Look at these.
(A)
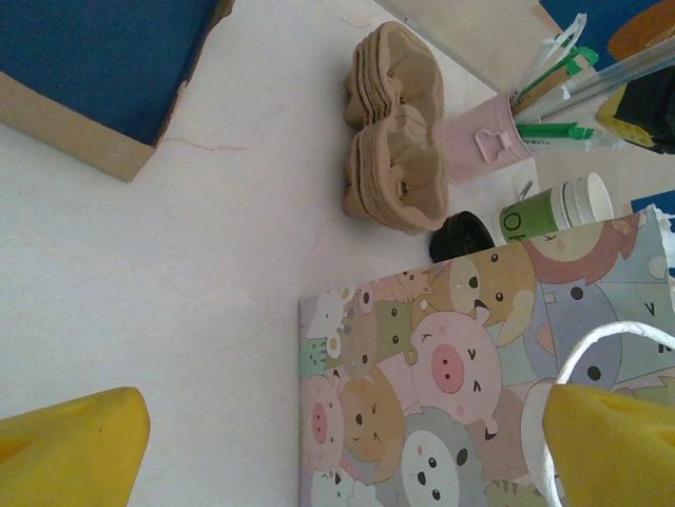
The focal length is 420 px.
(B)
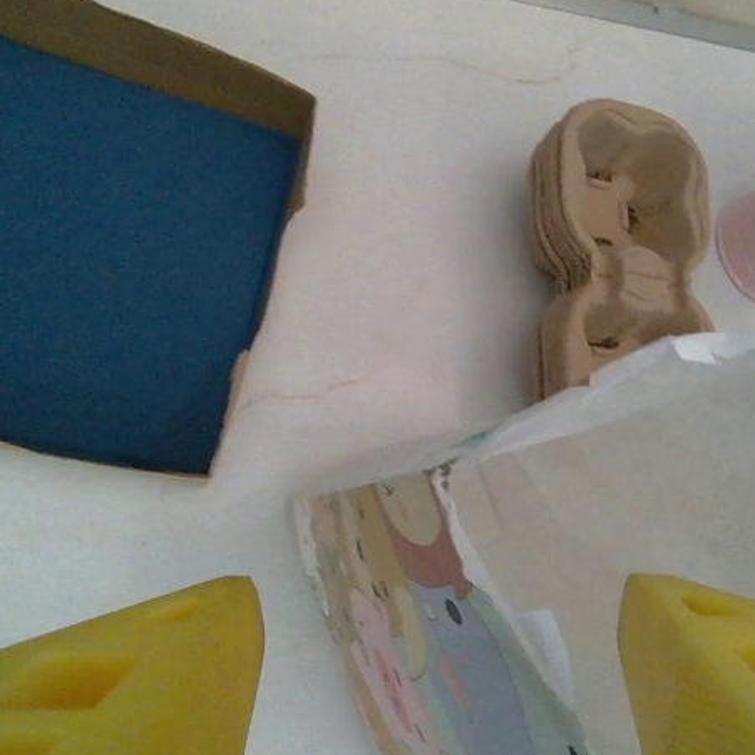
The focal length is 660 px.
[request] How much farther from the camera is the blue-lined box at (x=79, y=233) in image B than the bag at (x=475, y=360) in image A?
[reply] 11.3 cm
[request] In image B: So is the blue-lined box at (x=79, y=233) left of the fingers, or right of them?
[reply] left
